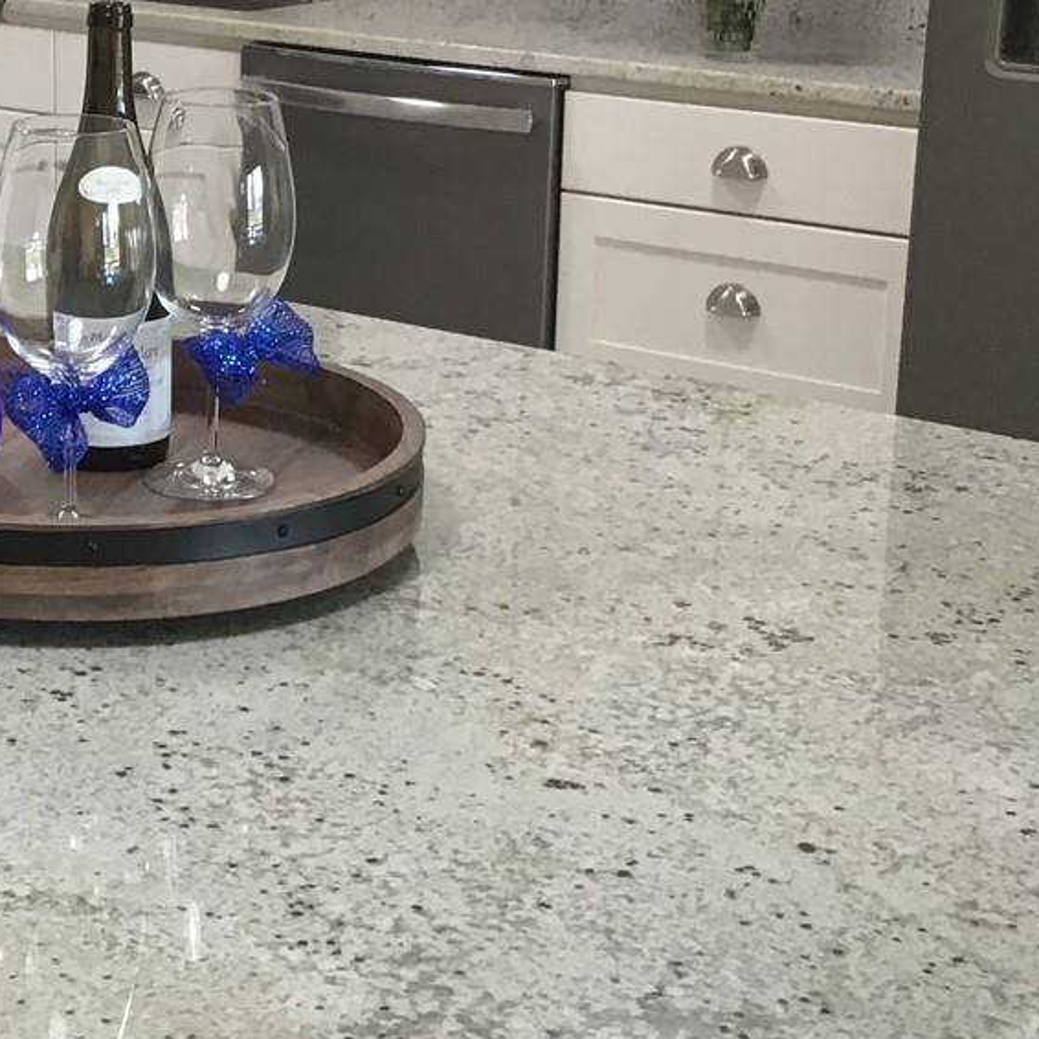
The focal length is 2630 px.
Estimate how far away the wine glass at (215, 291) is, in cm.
164.1
